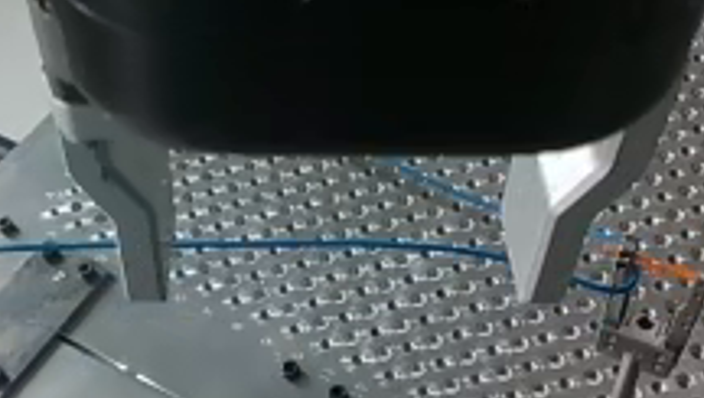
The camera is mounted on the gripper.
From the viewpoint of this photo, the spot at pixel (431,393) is 52.4 centimeters away.
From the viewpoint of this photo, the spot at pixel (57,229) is 60.4 centimeters away.
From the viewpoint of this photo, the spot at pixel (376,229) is 59.4 centimeters away.
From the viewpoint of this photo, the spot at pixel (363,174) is 62.2 centimeters away.
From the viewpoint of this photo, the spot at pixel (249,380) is 53.2 centimeters away.
